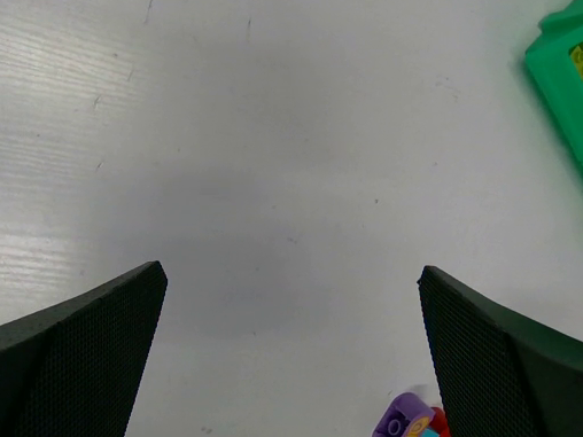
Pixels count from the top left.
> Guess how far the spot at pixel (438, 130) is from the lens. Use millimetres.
~373 mm
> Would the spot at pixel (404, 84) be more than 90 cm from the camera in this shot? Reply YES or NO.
NO
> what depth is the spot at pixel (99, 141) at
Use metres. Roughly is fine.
~0.29 m
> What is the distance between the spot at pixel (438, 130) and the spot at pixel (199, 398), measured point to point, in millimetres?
~288 mm
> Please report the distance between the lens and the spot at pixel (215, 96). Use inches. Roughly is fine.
~12 in
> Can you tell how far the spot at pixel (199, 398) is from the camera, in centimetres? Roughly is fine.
~34 cm
